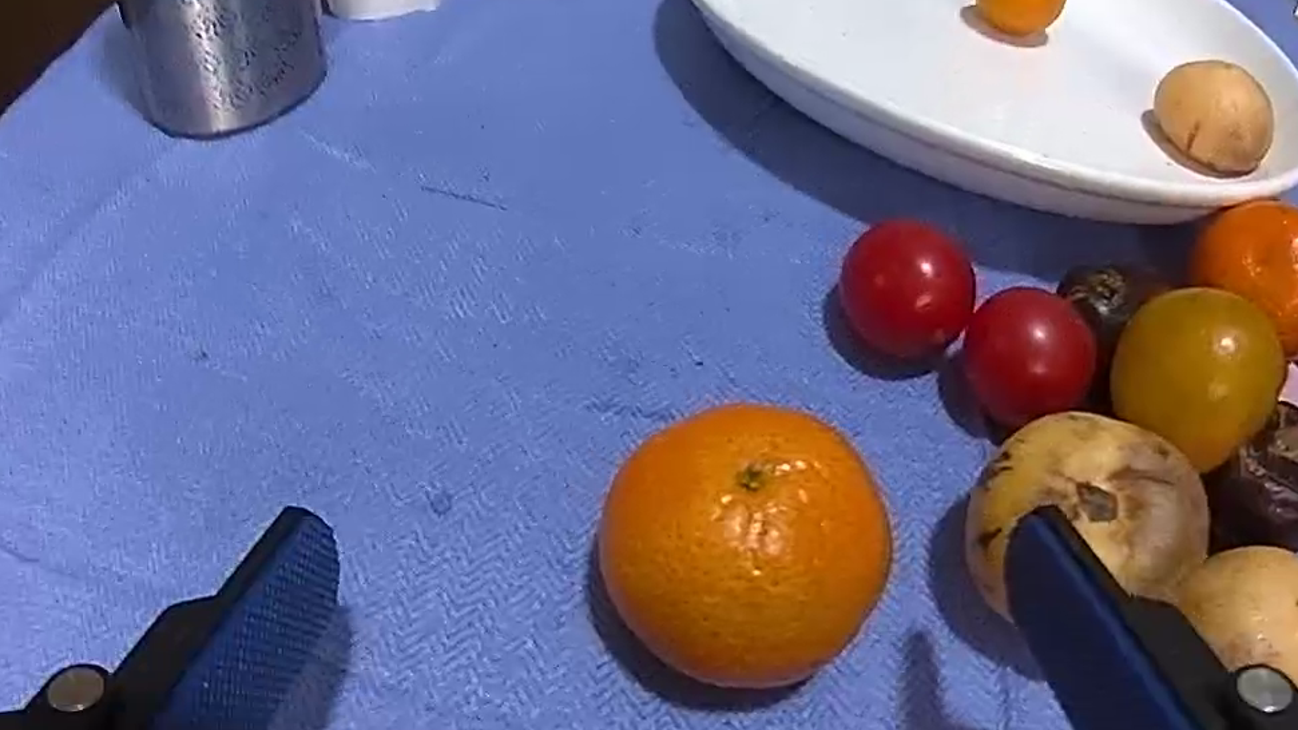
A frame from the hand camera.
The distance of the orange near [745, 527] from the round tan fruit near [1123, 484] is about 6.7 centimeters.
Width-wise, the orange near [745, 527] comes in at 4.4 centimeters.
